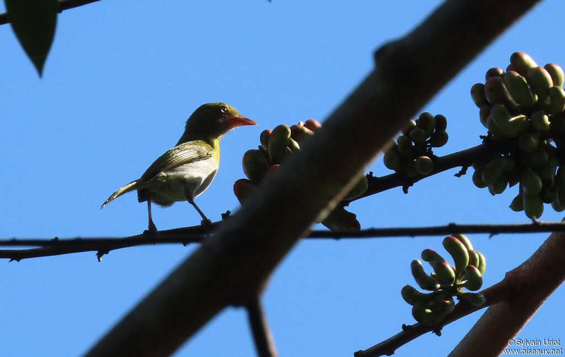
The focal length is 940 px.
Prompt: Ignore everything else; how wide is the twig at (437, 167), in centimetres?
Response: 1.1 centimeters

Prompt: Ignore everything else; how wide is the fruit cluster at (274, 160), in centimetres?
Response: 7.8 centimeters

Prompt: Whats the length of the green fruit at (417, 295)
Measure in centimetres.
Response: 2.5 centimeters

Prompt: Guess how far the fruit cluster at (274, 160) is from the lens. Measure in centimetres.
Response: 67.0 centimeters

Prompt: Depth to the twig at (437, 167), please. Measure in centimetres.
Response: 63.8 centimeters

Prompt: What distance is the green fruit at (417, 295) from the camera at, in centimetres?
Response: 64.6 centimeters

